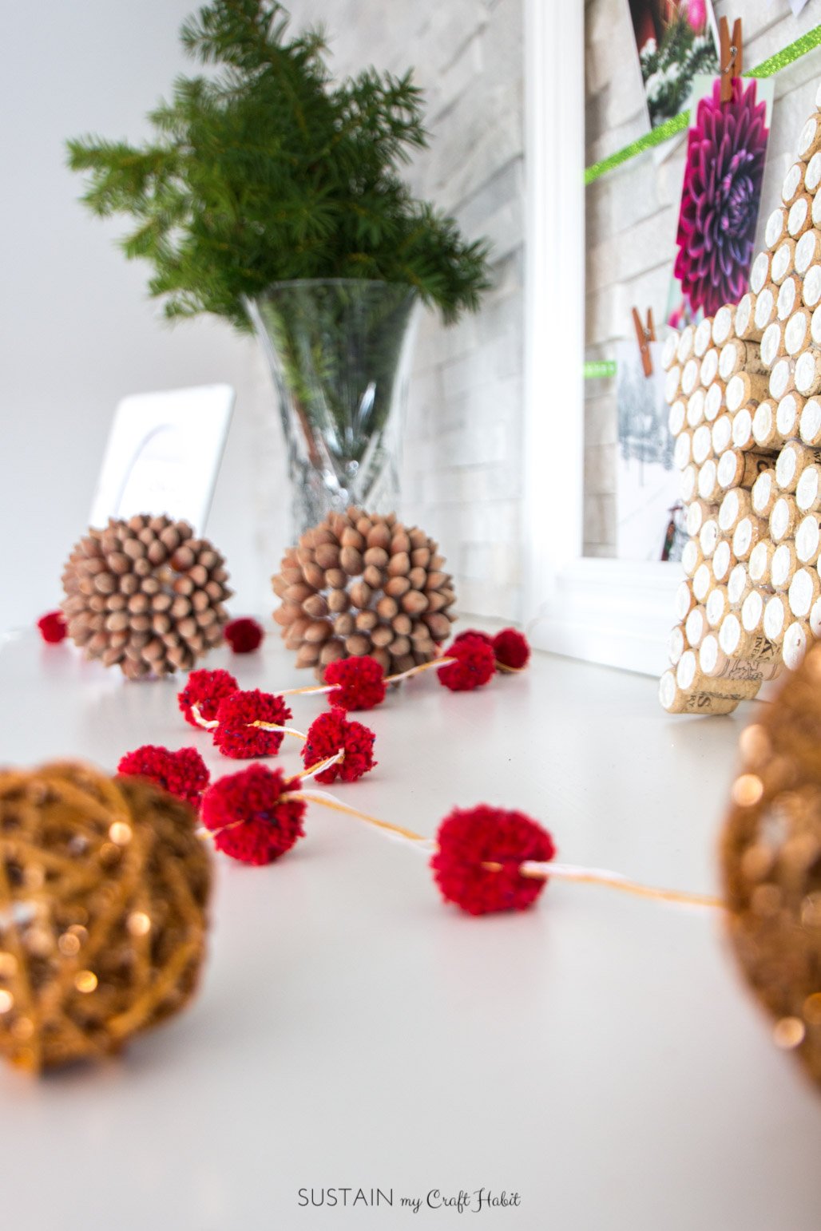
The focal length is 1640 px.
Which lies at a shorter distance from the camera: the wine cork at <713, 682> or the red pom pom at <489, 847>? Use a full sentence.
Looking at the wine cork at <713, 682> and the red pom pom at <489, 847>, what sits nearer the lens is the red pom pom.
Is it the case that the glass vase is closer to the camera than the purple dahlia photo? Reply YES or NO.
NO
How far are the purple dahlia photo at <720, 195> and the spot at <263, 722> from each other? Answer in cm. Use a full sentence.
Between the purple dahlia photo at <720, 195> and the spot at <263, 722>, the distance is 41.3 cm.
Camera-to-spot at <263, 722> range? Answer in cm. Use a full sentence.
The depth at the spot at <263, 722> is 75.7 cm.
Depth to the spot at <376, 459>, please. Answer in cm. Use a full sentence.
From where the picture was taken, the spot at <376, 459> is about 122.5 cm away.
Camera distance of the spot at <501, 945>? Answer in cm. Use a full sentence.
The spot at <501, 945> lies at roughly 55.3 cm from the camera.
